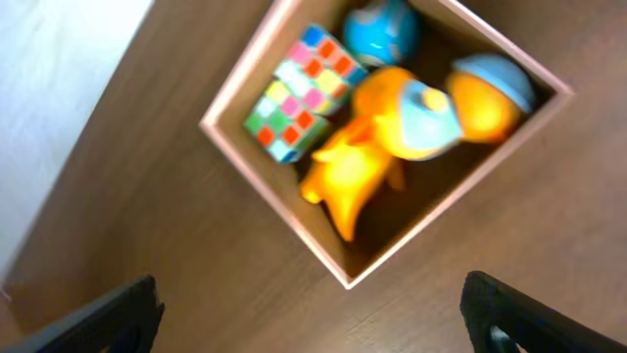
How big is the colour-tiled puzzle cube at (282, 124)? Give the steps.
Real size ≈ 6.5 cm
Edge pixels: (258, 102), (309, 147)
Apparent size = √((309 − 258)² + (147 − 102)²) = 68 px
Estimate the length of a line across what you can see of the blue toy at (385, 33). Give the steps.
Real size ≈ 6.1 cm
Edge pixels: (344, 33), (418, 33)
Apparent size = 418 − 344 = 74 px
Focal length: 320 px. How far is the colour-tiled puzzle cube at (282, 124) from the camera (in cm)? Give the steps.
Distance = focal length × real size ÷ apparent size = 320 × 6.5 ÷ 68 = 30.6 cm
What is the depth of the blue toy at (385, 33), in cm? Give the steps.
Distance = focal length × real size ÷ apparent size = 320 × 6.1 ÷ 74 = 26.4 cm
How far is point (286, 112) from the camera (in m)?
0.295
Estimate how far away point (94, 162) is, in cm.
51.8
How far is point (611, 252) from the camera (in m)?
0.249
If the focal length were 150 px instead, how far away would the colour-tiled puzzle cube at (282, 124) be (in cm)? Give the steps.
Distance = focal length × real size ÷ apparent size = 150 × 6.5 ÷ 68 = 14.3 cm
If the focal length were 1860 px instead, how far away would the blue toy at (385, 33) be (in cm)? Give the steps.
Distance = focal length × real size ÷ apparent size = 1860 × 6.1 ÷ 74 = 153.3 cm
